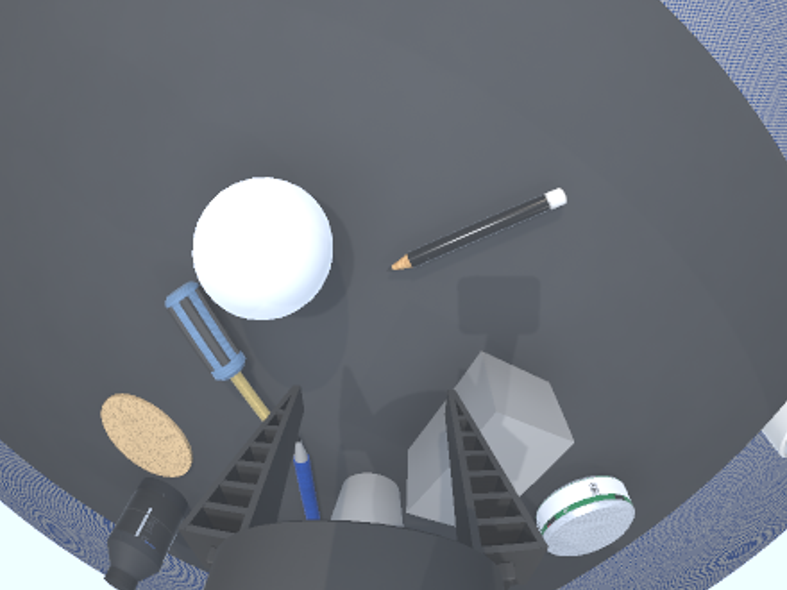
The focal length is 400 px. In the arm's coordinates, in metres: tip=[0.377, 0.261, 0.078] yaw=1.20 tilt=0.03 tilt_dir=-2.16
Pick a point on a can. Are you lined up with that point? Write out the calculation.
Can: at (585, 515)
Where the gripper would land: (384, 325)
Error right in the picture ≈ 0.160 m
Error up in the picture ≈ -0.146 m
Picture right, in the arm's axes = (cos(yaw), sin(yaw)) = (cos(1.20), sin(1.20)) = (0.362, 0.932)
Picture up, in the arm's axes = (-sin(yaw), cos(yaw)) = (-0.932, 0.362)
Move = error right × picture right + error up × picture up = 0.160 × (0.362, 0.932) + (-0.146) × (-0.932, 0.362) = (0.194, 0.096) m
New position = tip + move = (0.377, 0.261) + (0.194, 0.096) = (0.571, 0.357) m
Length of the move = √(0.194² + 0.096²) = 0.216 m
Lined up (within 0.02 m)? 0.216 ≥ 0.02, so no
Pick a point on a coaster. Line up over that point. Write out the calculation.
Coaster: at (147, 435)
Where the gripper would land: (384, 325)
Error right in the picture ≈ -0.204 m
Error up in the picture ≈ -0.117 m
Picture right, in the arm's axes = (cos(yaw), sin(yaw)) = (cos(1.20), sin(1.20)) = (0.362, 0.932)
Picture up, in the arm's axes = (-sin(yaw), cos(yaw)) = (-0.932, 0.362)
Move = error right × picture right + error up × picture up = -0.204 × (0.362, 0.932) + (-0.117) × (-0.932, 0.362) = (0.035, -0.232) m
New position = tip + move = (0.377, 0.261) + (0.035, -0.232) = (0.412, 0.029) m
Length of the move = √(0.035² + (-0.232)²) = 0.235 m
Lined up to begin with (within 0.02 m)? 0.235 ≥ 0.02, so no
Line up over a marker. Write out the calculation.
Marker: at (306, 481)
Where the gripper would land: (384, 325)
Error right in the picture ≈ -0.058 m
Error up in the picture ≈ -0.134 m
Picture right, in the arm's axes = (cos(yaw), sin(yaw)) = (cos(1.20), sin(1.20)) = (0.362, 0.932)
Picture up, in the arm's axes = (-sin(yaw), cos(yaw)) = (-0.932, 0.362)
Move = error right × picture right + error up × picture up = -0.058 × (0.362, 0.932) + (-0.134) × (-0.932, 0.362) = (0.104, -0.103) m
New position = tip + move = (0.377, 0.261) + (0.104, -0.103) = (0.481, 0.158) m
Length of the move = √(0.104² + (-0.103)²) = 0.146 m
Lined up to begin with (within 0.02 m)? 0.146 ≥ 0.02, so no
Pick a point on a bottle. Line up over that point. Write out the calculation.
Bottle: at (143, 533)
Where the gripper would land: (384, 325)
Error right in the picture ≈ -0.211 m
Error up in the picture ≈ -0.189 m
Picture right, in the arm's axes = (cos(yaw), sin(yaw)) = (cos(1.20), sin(1.20)) = (0.362, 0.932)
Picture up, in the arm's axes = (-sin(yaw), cos(yaw)) = (-0.932, 0.362)
Move = error right × picture right + error up × picture up = -0.211 × (0.362, 0.932) + (-0.189) × (-0.932, 0.362) = (0.100, -0.265) m
New position = tip + move = (0.377, 0.261) + (0.100, -0.265) = (0.477, -0.004) m
Length of the move = √(0.100² + (-0.265)²) = 0.283 m
Lined up to begin with (within 0.02 m)? 0.283 ≥ 0.02, so no
